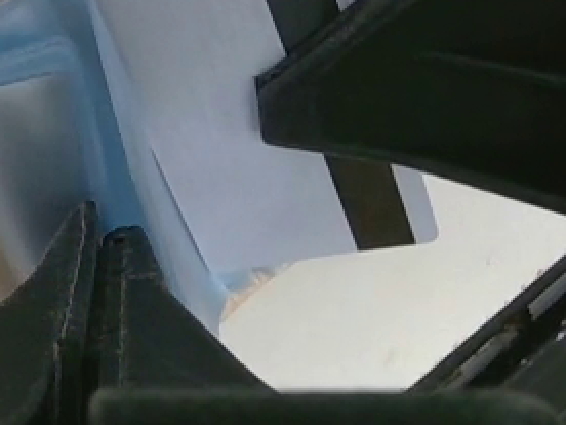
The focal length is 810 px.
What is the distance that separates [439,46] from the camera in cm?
13.8

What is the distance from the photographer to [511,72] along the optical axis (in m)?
0.13

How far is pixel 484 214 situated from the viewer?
0.892 feet

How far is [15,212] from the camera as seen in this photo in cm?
14.6

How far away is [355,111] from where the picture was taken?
0.15 m

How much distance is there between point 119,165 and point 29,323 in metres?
0.06

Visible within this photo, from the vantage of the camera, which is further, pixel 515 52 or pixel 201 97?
pixel 201 97

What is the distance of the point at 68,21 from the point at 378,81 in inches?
2.26

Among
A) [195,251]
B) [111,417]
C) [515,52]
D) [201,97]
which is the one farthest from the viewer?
[195,251]

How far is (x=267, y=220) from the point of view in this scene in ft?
0.57

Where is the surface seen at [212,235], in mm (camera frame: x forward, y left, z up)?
(177, 16, -5)

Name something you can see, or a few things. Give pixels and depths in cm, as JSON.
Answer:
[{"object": "silver-grey credit card", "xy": [195, 60], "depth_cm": 15.3}]

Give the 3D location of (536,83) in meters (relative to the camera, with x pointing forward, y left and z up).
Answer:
(0.133, -0.039, 0.021)

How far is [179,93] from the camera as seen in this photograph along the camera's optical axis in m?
0.16

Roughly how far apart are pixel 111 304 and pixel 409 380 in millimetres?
184

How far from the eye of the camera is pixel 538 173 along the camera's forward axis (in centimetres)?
14.5

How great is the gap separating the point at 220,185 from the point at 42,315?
0.08 metres

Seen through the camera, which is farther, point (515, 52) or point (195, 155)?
point (195, 155)
